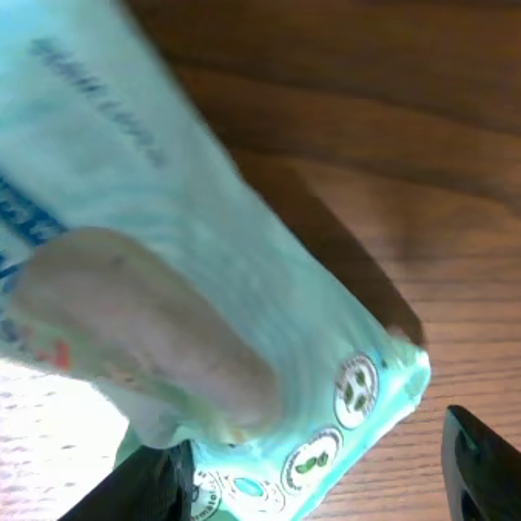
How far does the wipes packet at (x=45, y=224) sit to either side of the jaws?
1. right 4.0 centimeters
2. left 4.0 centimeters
2.
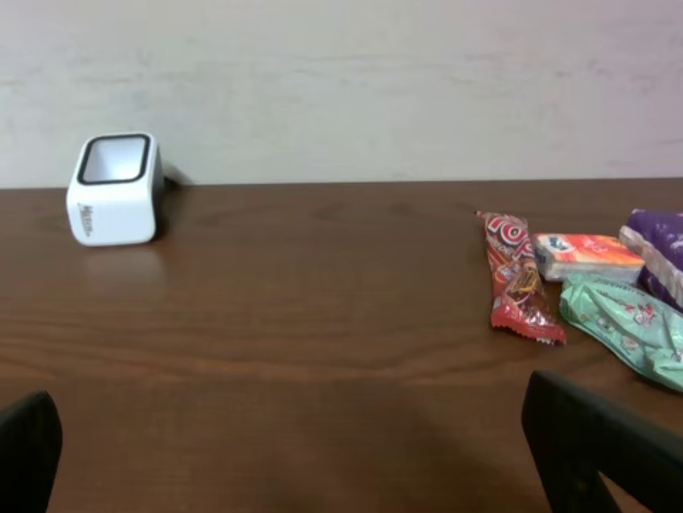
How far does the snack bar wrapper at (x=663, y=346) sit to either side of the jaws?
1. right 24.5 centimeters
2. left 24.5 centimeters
1.
